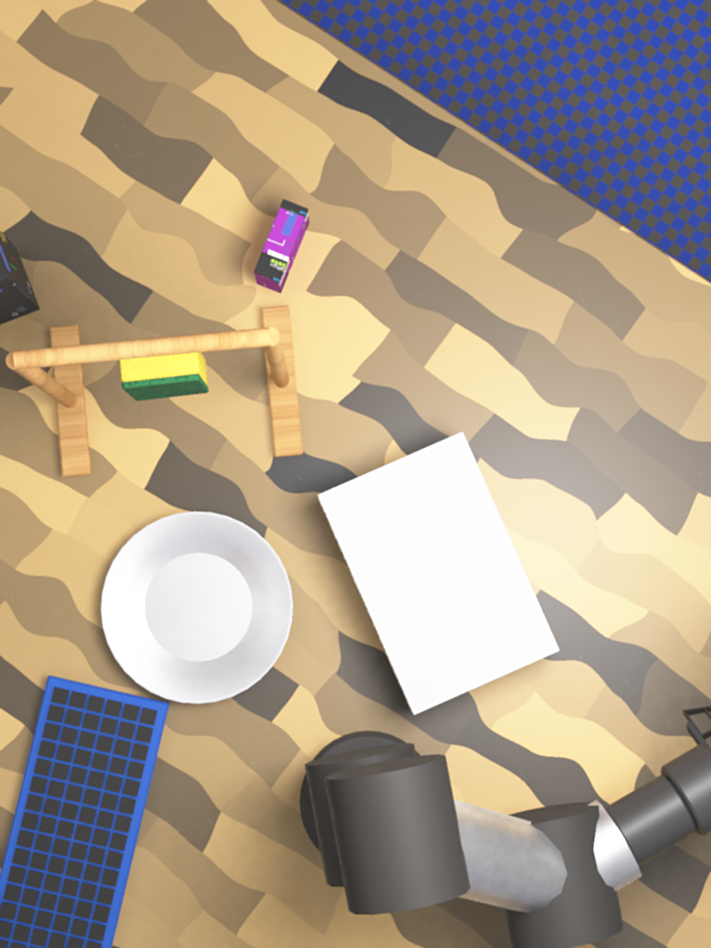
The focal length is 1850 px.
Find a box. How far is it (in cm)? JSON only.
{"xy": [438, 573], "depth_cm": 187.8}
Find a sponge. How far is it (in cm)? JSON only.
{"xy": [164, 376], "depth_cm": 164.0}
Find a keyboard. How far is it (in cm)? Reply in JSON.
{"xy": [78, 816], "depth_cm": 193.0}
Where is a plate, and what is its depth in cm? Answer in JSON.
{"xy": [196, 607], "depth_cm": 195.5}
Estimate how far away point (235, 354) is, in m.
1.978
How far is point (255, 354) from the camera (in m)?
1.978
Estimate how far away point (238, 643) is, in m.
1.953
